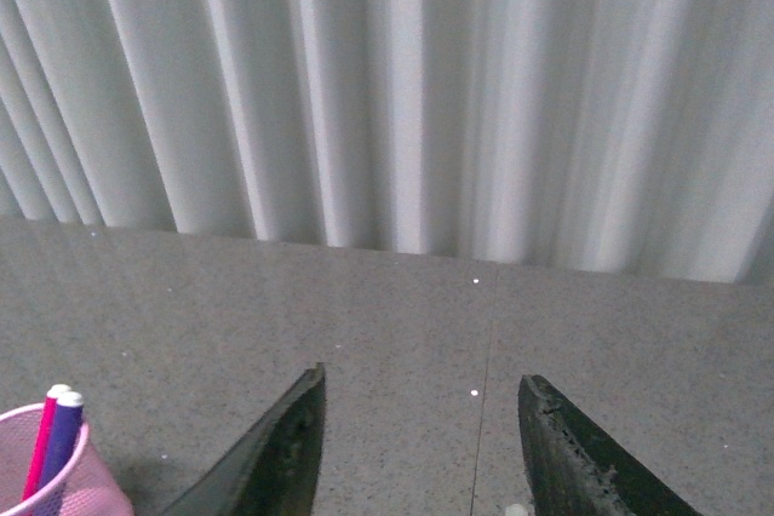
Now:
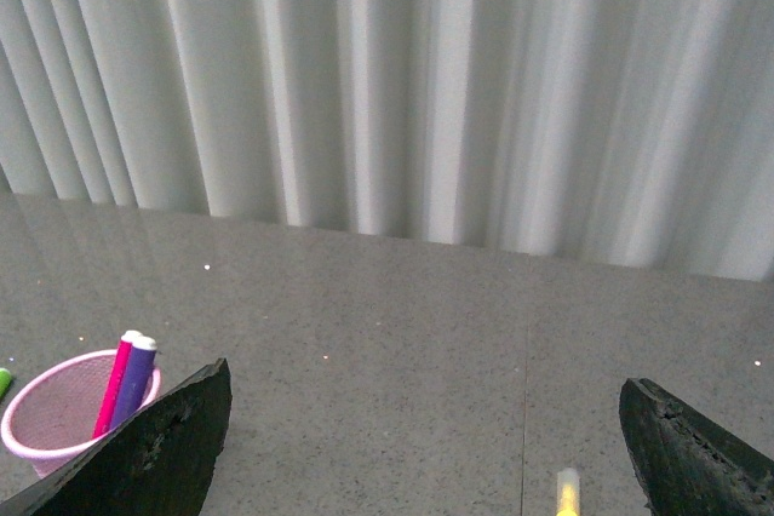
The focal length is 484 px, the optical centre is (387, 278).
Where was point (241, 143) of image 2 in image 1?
[202, 158]
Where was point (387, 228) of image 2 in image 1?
[356, 239]
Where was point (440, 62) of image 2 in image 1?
[395, 71]
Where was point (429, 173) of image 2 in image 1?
[393, 183]
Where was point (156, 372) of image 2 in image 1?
[85, 426]
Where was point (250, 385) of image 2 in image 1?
[202, 420]
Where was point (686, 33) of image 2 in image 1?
[644, 33]
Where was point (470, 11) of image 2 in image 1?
[421, 18]
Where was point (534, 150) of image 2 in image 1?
[497, 157]
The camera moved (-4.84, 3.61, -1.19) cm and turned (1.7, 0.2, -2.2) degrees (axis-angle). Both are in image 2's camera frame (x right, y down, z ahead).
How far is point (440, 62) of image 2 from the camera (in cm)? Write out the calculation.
In image 1: (395, 71)
Lens distortion: small
Without the rotation = (395, 71) rotated by (-1.7, -0.2, 2.2) degrees = (401, 88)
Shift in x = 401 − 440 = -39 px
Pixels from centre = 401 − 387 = 14 px
Depth = (focal length × move right − pixels from centre × move ahead) ÷ shift = (484 × (-4.84) − 14 × (-1.19)) ÷ (-39) = (-2342.56 − (-16.66)) ÷ (-39) = -2325.9 ÷ (-39) = 59.6 cm
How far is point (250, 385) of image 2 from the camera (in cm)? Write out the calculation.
In image 1: (202, 420)
Lens distortion: small
Without the rotation = (202, 420) rotated by (-1.7, -0.2, 2.2) degrees = (193, 429)
Shift in x = 193 − 250 = -57 px
Pixels from centre = 193 − 387 = -194 px
Depth = (focal length × move right − pixels from centre × move ahead) ÷ shift = (484 × (-4.84) − (-194) × (-1.19)) ÷ (-57) = (-2342.56 − 230.86) ÷ (-57) = -2573.42 ÷ (-57) = 45.1 cm
